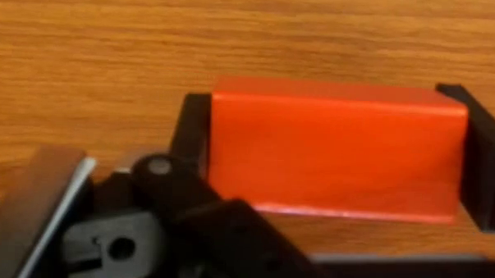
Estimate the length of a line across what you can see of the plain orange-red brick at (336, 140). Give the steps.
Real span ≈ 3.3 cm
Edges: (331, 216), (341, 84)
Apparent span = √((341 - 331)² + (216 - 84)²) = 132 px
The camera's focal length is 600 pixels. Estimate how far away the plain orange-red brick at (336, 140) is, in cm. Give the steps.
Depth = focal length · real span / apparent span = 600 · 3.3 / 132 = 15.0 cm
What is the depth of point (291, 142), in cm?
14.6
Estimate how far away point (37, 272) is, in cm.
9.3
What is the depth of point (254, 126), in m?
0.146
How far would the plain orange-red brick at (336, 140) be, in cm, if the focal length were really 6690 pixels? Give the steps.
Depth = focal length · real span / apparent span = 6690 · 3.3 / 132 = 167.2 cm
